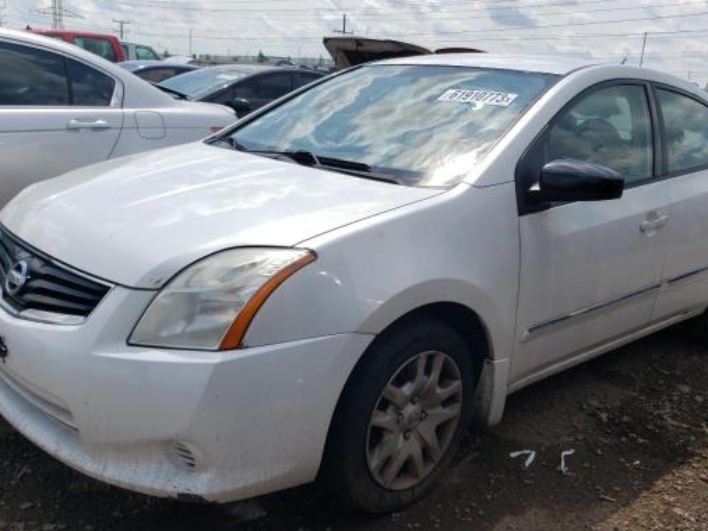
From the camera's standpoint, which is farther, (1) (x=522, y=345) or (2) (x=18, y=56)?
(2) (x=18, y=56)

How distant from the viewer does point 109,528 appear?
2.52 metres

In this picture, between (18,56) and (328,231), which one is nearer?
(328,231)

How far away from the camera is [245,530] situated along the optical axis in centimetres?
256

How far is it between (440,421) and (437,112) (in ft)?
4.21

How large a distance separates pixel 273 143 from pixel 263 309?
1453 millimetres

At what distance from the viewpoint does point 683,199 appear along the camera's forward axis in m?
3.69

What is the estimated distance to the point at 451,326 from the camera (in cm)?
275

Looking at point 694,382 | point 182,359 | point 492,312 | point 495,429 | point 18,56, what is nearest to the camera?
point 182,359

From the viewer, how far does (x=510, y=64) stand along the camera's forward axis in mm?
3469

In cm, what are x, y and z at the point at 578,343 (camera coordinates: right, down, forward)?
(96, 33, 328)

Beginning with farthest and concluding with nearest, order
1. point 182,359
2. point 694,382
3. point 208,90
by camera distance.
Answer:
point 208,90 → point 694,382 → point 182,359

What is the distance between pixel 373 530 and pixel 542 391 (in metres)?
1.50

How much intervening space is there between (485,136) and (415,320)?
2.84ft

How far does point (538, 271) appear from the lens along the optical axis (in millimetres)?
2903

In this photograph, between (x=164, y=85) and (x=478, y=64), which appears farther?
(x=164, y=85)

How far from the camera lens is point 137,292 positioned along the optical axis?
221cm

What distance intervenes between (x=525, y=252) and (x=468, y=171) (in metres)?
0.37

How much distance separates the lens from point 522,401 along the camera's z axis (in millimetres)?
3663

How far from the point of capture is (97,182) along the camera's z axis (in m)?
2.95

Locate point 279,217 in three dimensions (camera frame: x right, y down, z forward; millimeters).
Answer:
(-231, -151, 2448)

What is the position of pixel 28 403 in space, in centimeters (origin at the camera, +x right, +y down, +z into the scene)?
(-102, 43, 248)

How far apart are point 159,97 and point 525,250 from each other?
3449 millimetres
